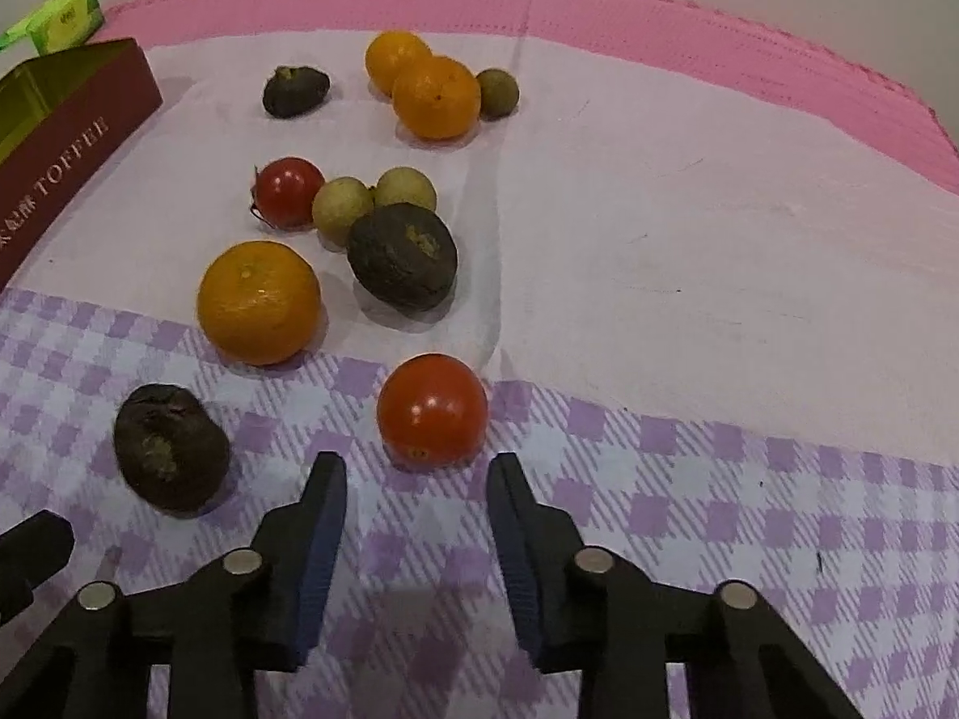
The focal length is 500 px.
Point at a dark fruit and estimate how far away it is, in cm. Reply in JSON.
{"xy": [173, 455], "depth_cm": 12.6}
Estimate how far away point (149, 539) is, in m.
0.13
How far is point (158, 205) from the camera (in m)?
0.21
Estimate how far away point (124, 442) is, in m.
0.13
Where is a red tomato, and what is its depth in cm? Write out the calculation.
Pixel: (433, 412)
Opposite edges: (432, 353), (432, 466)
Size in the image = 466 − 353 = 113 px
Actual size ≈ 3.0 cm
Depth = focal length × actual size / size in the image = 500 × 3.0 / 113 = 13.3 cm
